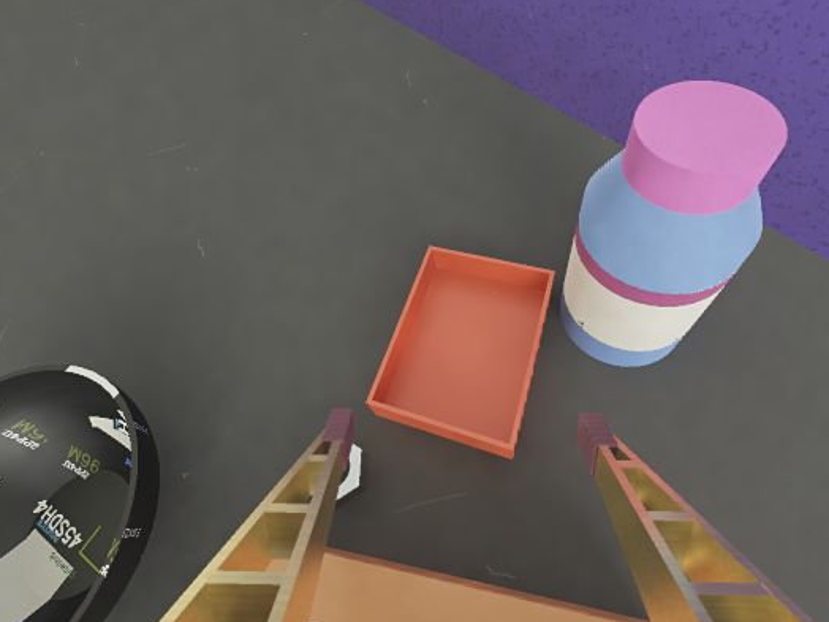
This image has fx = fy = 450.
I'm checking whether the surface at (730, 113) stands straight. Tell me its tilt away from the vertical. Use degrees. 90 deg
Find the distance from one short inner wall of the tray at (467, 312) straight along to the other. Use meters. 0.065m
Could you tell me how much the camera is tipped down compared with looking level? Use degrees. 61 deg
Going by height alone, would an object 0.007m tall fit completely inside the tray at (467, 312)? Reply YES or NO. YES
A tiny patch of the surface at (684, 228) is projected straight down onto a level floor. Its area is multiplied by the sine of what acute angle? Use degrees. 27 deg
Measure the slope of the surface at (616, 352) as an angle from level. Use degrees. 90 deg
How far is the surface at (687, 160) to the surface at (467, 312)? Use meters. 0.104m
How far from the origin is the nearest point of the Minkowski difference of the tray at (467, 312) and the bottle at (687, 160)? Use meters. 0.004m
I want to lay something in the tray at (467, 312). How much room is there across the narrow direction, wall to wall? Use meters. 0.048m
